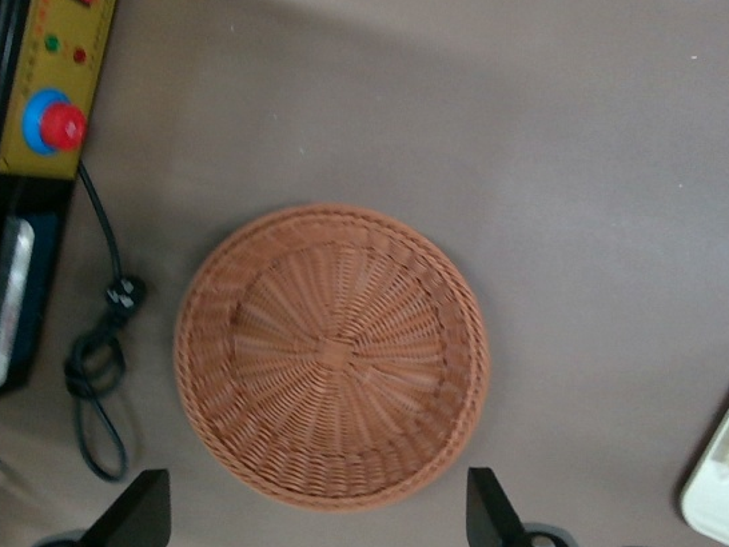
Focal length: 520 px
Need depth of the surface at 698,24 from the camera. A rough figure will do.
47 centimeters

Estimate how far from the lens the surface at 290,247 is. A rough figure will do.
51 centimeters

Let me know the depth of the surface at 195,56. A rough figure will do.
52 centimeters

